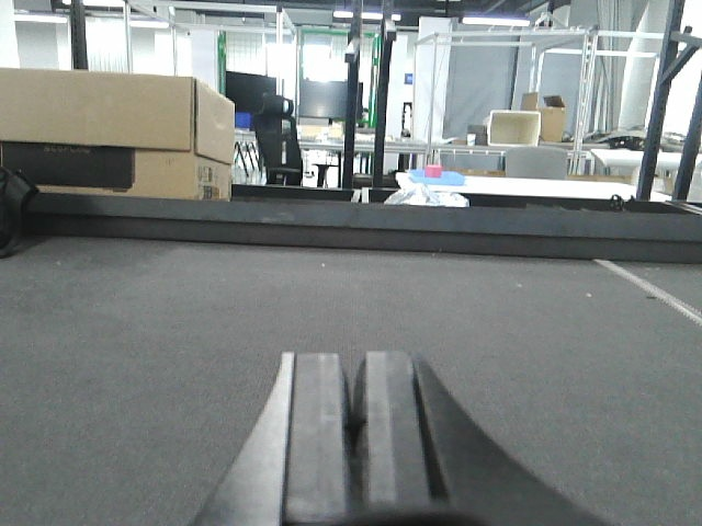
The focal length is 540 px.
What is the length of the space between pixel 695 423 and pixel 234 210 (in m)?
0.72

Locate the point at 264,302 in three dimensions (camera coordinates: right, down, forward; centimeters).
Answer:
(-10.5, 7.2, 67.4)

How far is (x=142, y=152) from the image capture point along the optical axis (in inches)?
37.38

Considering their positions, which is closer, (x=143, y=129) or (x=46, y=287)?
(x=46, y=287)

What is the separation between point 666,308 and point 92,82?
948mm

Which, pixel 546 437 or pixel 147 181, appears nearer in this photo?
pixel 546 437

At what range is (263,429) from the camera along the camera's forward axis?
90mm

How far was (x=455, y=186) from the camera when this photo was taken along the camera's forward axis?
6.959 feet

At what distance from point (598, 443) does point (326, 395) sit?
38.8 cm

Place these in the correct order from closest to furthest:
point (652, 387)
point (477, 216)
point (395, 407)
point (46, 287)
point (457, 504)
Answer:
point (457, 504), point (395, 407), point (652, 387), point (46, 287), point (477, 216)

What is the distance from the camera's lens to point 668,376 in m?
0.52

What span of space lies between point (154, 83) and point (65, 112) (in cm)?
16.2

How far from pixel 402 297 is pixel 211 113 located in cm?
55.1

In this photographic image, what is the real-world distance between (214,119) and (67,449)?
761mm

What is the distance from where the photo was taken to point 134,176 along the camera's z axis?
95.7 cm

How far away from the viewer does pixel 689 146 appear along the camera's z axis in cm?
188.5

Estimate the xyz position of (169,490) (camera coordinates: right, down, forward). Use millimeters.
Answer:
(-111, 152, 338)

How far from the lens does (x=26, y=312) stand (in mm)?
617

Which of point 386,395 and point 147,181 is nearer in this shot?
point 386,395

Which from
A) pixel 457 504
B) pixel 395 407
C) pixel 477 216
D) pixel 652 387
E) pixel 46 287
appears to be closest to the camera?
pixel 457 504

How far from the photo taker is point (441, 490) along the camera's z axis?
0.07m

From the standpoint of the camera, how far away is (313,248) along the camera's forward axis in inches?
37.17

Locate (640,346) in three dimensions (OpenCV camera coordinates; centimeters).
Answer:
(31.3, 11.0, 58.8)
